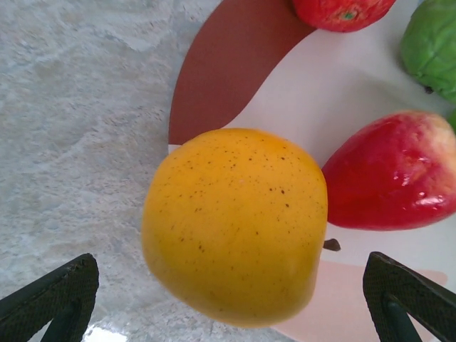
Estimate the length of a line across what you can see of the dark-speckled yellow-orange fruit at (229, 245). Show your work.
Physical size ≈ 7.3 cm
Edge pixels: (216, 319), (251, 129)
Size in pixels = sqrt((251 - 216)^2 + (319 - 129)^2) = 193 px
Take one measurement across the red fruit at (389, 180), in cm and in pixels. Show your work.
Physical size ≈ 5.8 cm
Edge pixels: (389, 115), (389, 230)
Size in pixels = 230 - 115 = 115 px
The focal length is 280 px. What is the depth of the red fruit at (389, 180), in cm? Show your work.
Distance from the camera = focal length * physical size / size in pixels = 280 * 5.8 / 115 = 14.1 cm
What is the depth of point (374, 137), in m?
0.135
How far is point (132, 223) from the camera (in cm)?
15.6
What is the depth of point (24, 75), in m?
0.151
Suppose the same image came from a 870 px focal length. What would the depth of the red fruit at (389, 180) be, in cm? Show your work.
Distance from the camera = focal length * physical size / size in pixels = 870 * 5.8 / 115 = 43.9 cm
